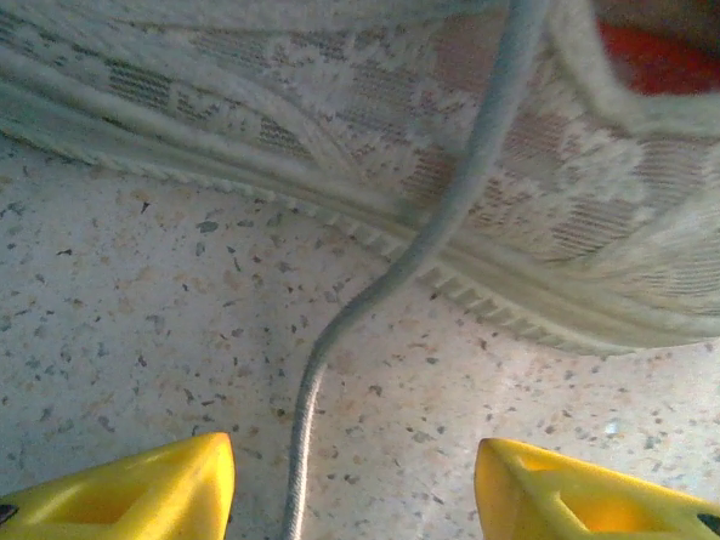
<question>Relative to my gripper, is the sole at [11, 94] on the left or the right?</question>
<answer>left</answer>
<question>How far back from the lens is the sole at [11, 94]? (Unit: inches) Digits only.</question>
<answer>3.1</answer>
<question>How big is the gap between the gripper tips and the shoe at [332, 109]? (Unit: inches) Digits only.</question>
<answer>2.6</answer>
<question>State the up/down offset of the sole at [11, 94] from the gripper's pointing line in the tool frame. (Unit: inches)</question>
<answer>up 2.6</answer>
